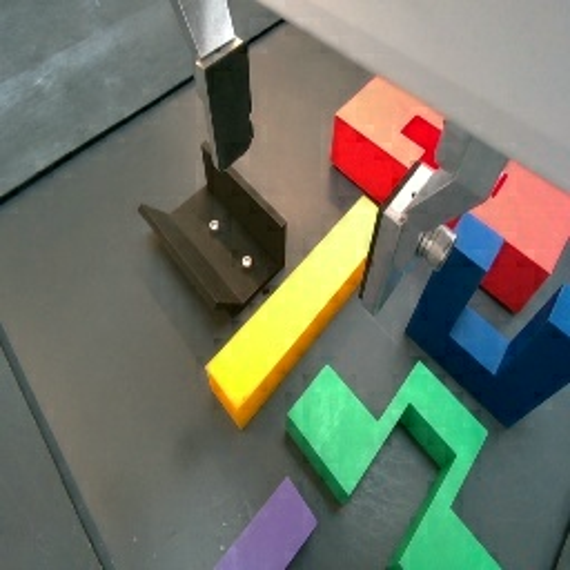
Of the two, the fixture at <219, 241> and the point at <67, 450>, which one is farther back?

fixture at <219, 241>

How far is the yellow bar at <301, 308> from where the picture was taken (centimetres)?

28.9

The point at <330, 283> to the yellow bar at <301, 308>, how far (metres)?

0.032

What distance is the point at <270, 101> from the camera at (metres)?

0.474

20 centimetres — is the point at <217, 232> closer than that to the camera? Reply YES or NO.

NO

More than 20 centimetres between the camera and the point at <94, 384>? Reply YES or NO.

YES

